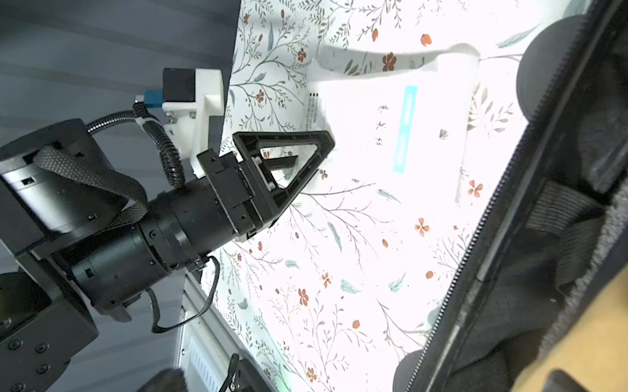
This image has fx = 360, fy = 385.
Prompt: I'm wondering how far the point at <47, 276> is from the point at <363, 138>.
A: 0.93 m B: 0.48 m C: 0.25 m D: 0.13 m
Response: C

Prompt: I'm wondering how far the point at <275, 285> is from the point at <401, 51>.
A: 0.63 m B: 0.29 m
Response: B

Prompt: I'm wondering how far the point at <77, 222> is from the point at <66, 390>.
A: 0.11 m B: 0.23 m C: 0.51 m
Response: C

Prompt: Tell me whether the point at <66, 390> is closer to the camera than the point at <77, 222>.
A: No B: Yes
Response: A

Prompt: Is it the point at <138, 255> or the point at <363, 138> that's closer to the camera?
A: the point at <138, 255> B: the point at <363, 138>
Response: A

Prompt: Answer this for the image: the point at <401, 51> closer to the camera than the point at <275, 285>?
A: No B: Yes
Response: B

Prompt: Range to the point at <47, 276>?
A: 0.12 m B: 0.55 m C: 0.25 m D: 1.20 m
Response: C

